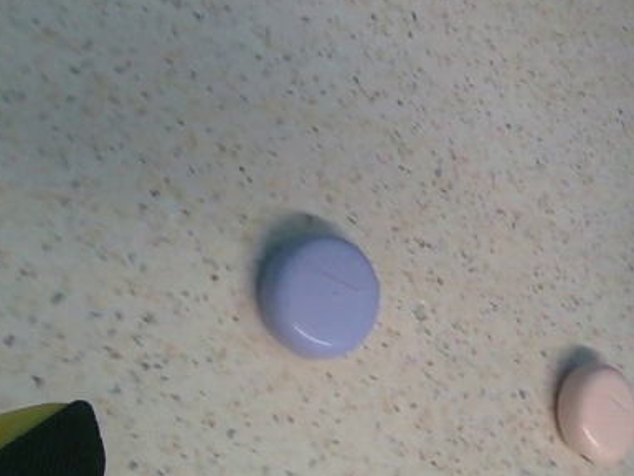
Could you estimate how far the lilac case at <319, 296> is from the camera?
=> 250 millimeters
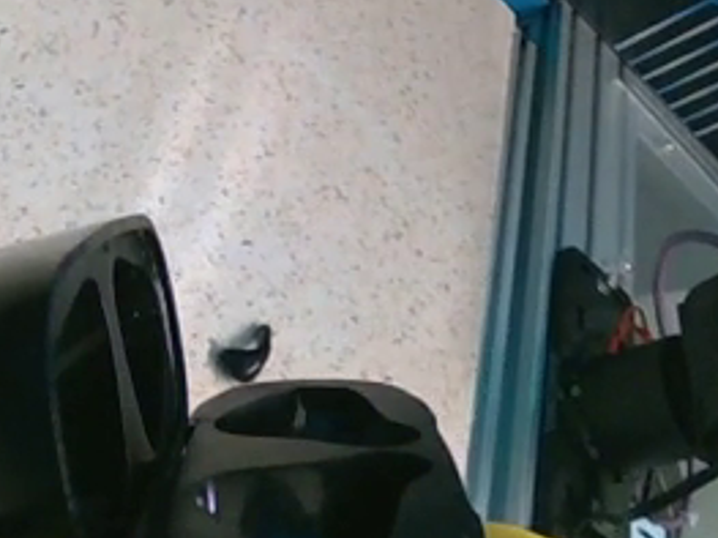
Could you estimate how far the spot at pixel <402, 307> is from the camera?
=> 510 millimeters
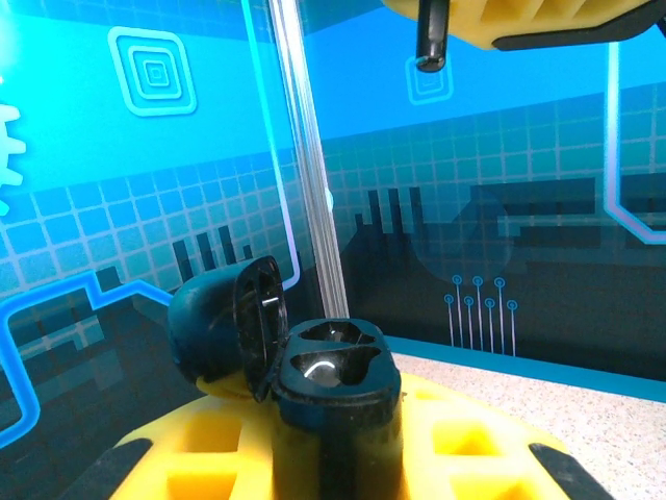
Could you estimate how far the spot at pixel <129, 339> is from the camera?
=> 549 millimeters
